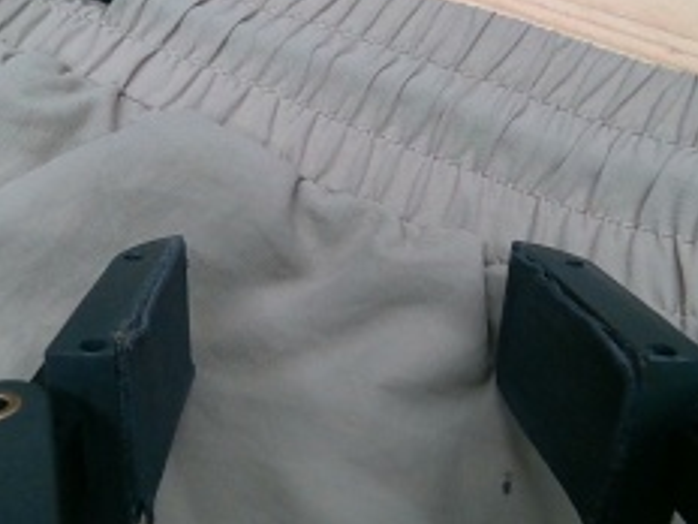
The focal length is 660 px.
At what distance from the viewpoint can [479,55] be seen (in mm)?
144

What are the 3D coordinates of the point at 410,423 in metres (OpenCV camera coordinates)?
(0.009, 0.024, 0.098)

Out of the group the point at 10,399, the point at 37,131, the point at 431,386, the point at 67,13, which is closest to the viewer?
the point at 10,399

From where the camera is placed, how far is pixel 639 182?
4.96 inches

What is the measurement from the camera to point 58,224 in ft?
0.362

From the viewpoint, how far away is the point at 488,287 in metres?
0.117

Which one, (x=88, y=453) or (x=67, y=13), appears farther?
(x=67, y=13)

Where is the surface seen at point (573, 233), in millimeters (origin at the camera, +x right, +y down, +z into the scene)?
(41, -5, 126)

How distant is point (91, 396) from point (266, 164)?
0.068m

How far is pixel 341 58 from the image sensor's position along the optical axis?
0.142 m

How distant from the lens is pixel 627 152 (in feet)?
0.422

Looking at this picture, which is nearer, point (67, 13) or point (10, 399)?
point (10, 399)

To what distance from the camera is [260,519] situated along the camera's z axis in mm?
90

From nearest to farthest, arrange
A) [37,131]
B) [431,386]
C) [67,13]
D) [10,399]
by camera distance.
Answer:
[10,399]
[431,386]
[37,131]
[67,13]

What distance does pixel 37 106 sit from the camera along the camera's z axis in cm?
13.0

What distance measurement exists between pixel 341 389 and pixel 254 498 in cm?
2.0

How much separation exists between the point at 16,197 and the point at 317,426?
67 mm

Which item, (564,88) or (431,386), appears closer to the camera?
(431,386)

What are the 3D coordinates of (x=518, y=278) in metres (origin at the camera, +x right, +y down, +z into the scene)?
(0.024, 0.002, 0.097)

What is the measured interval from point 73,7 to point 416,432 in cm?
12.7

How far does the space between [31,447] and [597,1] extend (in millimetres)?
156

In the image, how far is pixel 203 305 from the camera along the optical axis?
10.9cm

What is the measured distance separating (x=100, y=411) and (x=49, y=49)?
0.107 meters
